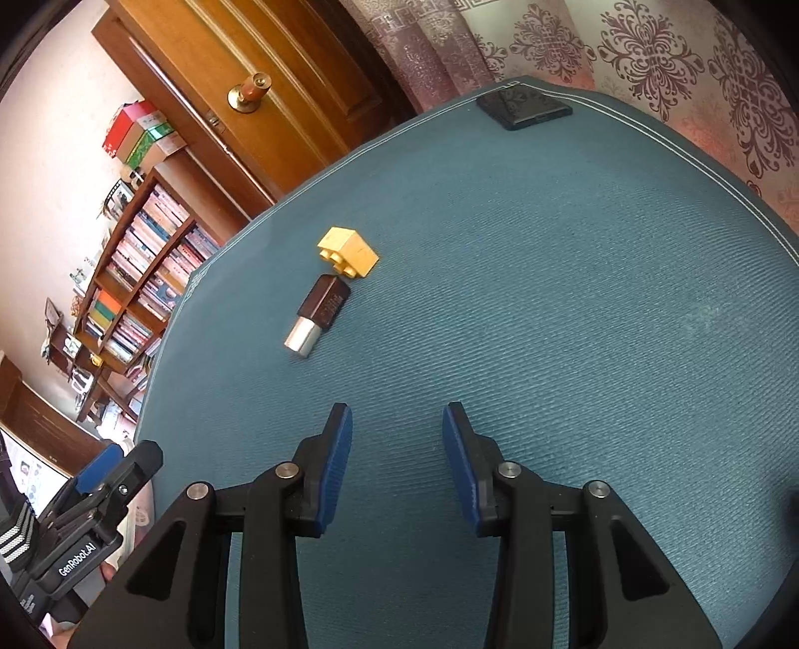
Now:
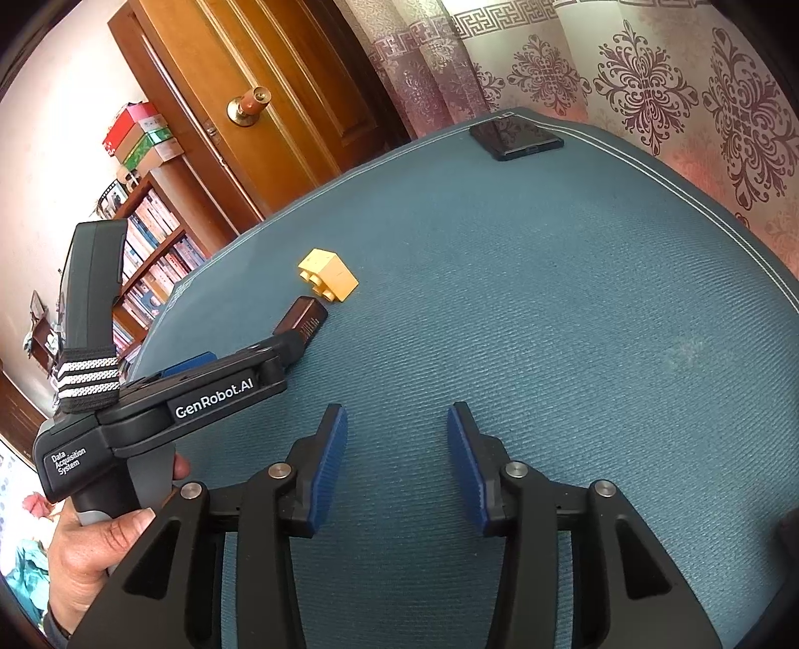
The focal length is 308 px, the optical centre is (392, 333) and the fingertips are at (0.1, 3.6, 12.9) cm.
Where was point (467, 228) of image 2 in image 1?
[484, 199]
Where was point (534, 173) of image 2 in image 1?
[545, 142]
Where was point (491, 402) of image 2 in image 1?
[518, 368]
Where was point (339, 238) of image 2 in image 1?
[357, 215]
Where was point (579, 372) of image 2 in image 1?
[601, 337]
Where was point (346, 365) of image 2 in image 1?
[373, 339]
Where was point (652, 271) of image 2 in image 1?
[668, 238]
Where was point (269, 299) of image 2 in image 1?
[289, 280]
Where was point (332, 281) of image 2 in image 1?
[353, 258]
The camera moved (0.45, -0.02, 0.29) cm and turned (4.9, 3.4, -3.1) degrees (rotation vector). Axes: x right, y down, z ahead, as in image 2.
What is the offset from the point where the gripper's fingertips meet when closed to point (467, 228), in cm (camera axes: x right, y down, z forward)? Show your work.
Match in image 1: (484, 199)
Lens distortion: too large to triangulate
Estimated depth ≈ 21.0 cm
Right of the camera ≈ 5.5 cm
Down from the camera ≈ -7.6 cm
From the fingertips = (right, down, depth) - fingertips = (5.5, -7.6, 21.0) - (0.1, 3.6, 12.9) = (5.4, -11.2, 8.1) cm
Would closing now pinch that exact spot? no
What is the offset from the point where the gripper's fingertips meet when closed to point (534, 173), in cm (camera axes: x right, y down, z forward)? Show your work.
Match in image 1: (545, 142)
Lens distortion: too large to triangulate
Estimated depth ≈ 22.3 cm
Right of the camera ≈ 12.5 cm
Down from the camera ≈ -14.0 cm
From the fingertips = (right, down, depth) - fingertips = (12.5, -14.0, 22.3) - (0.1, 3.6, 12.9) = (12.4, -17.6, 9.4) cm
Would closing now pinch that exact spot? no
